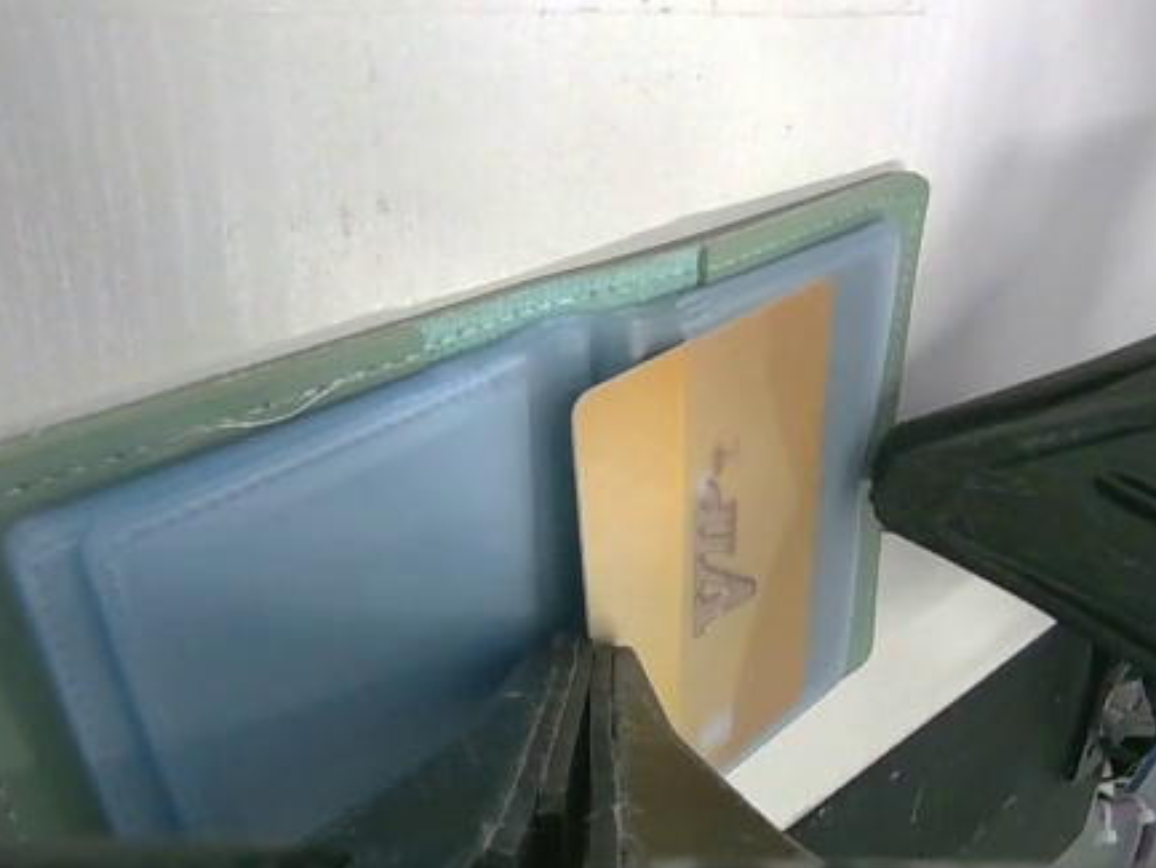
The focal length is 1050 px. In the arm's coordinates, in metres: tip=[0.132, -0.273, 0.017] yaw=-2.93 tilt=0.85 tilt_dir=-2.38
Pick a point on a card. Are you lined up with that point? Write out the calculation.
Card: at (703, 439)
Spot straight below the gripper: (564, 639)
Gap right in the image ≈ 0.025 m
Gap up in the image ≈ 0.025 m
Image right, in the arm's axes = (cos(yaw), sin(yaw)) = (cos(-2.93), sin(-2.93)) = (-0.978, -0.210)
Image up, in the arm's axes = (-sin(yaw), cos(yaw)) = (0.210, -0.978)
Move = gap right × image right + gap up × image up = 0.025 × (-0.978, -0.210) + 0.025 × (0.210, -0.978) = (-0.019, -0.030) m
Target = tip + move = (0.132, -0.273) + (-0.019, -0.030) = (0.113, -0.303) m
Length of the move = √((-0.019)² + (-0.030)²) = 0.036 m
Lined up (within 0.02 m)? 0.036 ≥ 0.02, so no
